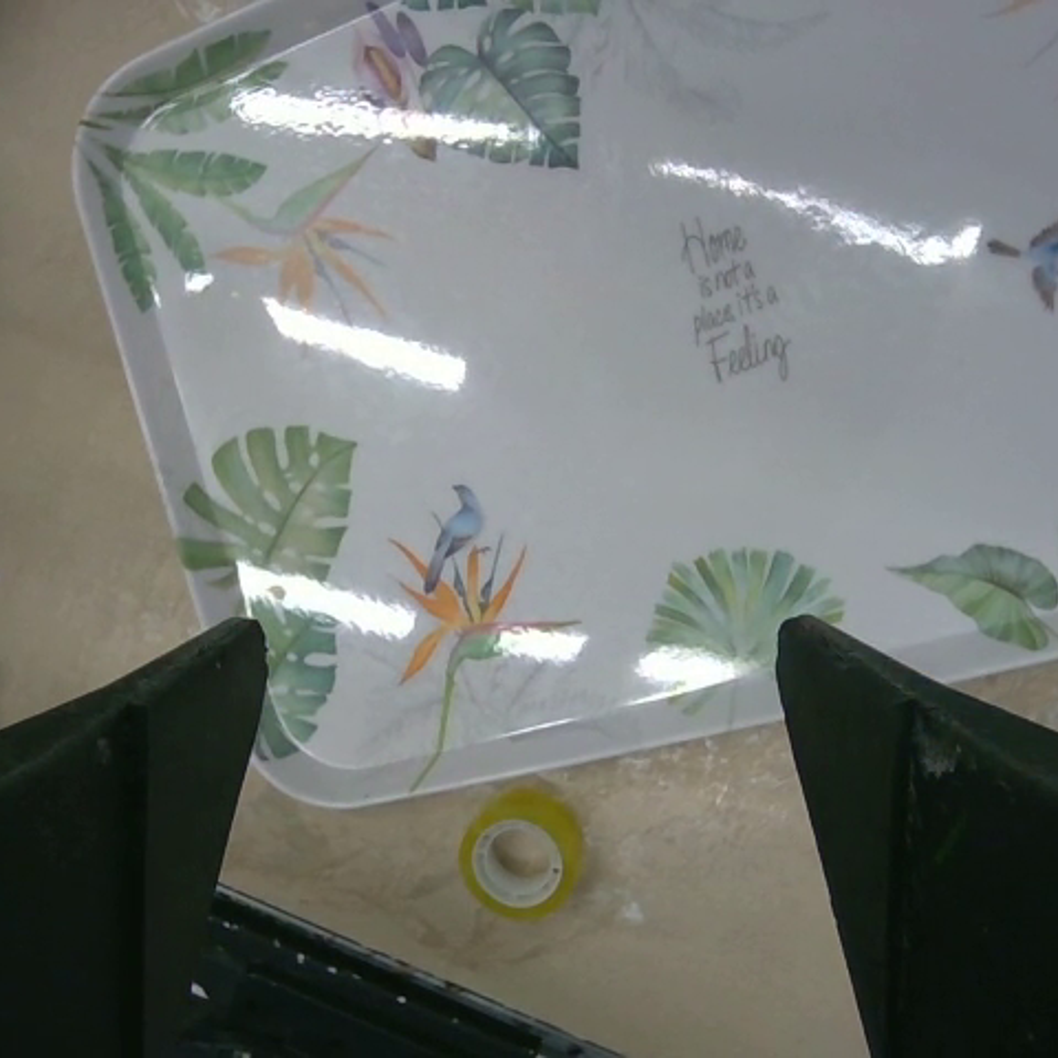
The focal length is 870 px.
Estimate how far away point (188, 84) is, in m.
0.342
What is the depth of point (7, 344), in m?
0.378
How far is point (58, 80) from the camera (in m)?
0.360
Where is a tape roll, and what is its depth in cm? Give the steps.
Pixel: (527, 816)
Endpoints: (488, 908), (559, 801)
Span in the image = sqrt((559 - 488)^2 + (908 - 801)^2) = 128 px
Real span ≈ 5.0 cm
Depth = focal length * real span / span in the image = 870 * 5.0 / 128 = 34.0 cm
